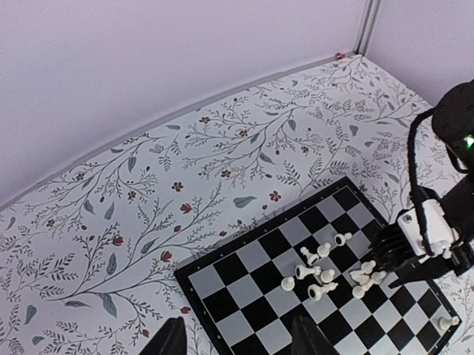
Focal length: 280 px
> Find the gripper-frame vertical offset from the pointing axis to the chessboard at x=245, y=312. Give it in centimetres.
Down: 16.0 centimetres
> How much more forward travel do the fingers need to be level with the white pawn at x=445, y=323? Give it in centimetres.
10.1 centimetres
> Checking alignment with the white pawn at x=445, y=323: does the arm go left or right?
Right
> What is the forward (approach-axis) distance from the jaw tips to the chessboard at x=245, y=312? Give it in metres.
0.141 metres
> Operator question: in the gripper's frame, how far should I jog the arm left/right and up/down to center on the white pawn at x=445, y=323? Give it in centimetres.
Right: 27.0 centimetres and down: 18.3 centimetres
